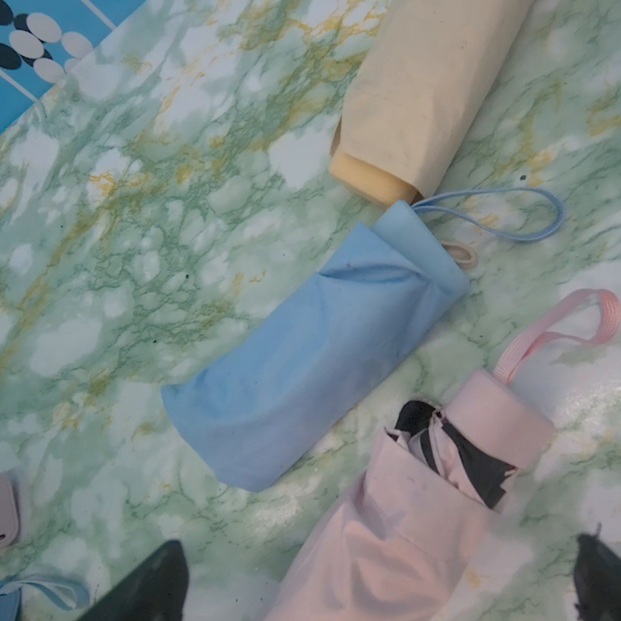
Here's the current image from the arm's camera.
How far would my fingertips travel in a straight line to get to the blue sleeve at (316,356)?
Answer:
It's 10.2 centimetres.
